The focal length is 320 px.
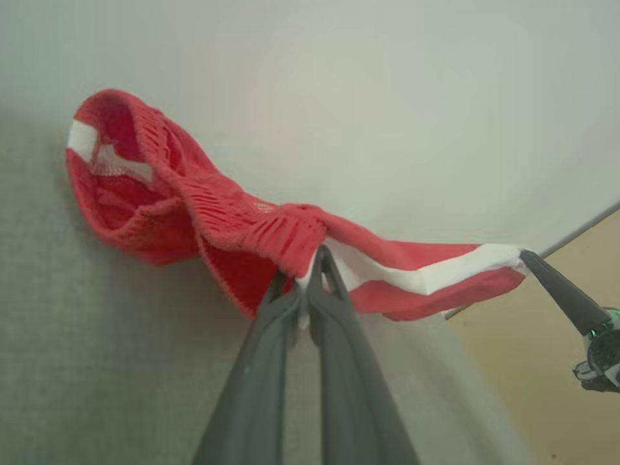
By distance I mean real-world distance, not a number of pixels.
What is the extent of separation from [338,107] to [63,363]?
42.0 centimetres

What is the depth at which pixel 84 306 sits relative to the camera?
0.12m

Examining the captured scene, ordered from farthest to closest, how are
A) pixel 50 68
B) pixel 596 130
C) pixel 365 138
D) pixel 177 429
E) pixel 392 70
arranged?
pixel 596 130 → pixel 365 138 → pixel 392 70 → pixel 50 68 → pixel 177 429

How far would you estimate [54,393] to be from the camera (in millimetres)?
91

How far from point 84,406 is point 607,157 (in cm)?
106.6

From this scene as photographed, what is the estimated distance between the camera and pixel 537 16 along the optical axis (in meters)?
0.44

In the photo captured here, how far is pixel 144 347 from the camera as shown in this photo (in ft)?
0.41

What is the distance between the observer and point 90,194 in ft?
0.51

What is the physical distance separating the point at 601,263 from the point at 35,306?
1228 millimetres

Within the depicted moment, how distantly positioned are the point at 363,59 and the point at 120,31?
27.3 cm

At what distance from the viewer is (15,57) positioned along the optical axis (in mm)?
270

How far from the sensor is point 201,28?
1.035ft

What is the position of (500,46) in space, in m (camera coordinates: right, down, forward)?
(0.273, -0.268, 0.458)

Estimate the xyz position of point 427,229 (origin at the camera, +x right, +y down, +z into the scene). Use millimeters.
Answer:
(268, -6, 722)

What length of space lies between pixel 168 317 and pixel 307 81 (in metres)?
0.35

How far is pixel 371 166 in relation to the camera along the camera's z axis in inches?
21.09

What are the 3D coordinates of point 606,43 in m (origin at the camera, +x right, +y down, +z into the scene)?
(0.486, -0.311, 0.509)

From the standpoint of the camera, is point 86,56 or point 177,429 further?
point 86,56

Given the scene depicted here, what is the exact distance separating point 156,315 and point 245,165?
335mm

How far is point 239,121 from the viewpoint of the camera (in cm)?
39.7

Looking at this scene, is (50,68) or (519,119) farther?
(519,119)

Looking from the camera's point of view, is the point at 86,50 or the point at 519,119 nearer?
the point at 86,50

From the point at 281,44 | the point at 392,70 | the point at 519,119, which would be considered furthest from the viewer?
the point at 519,119
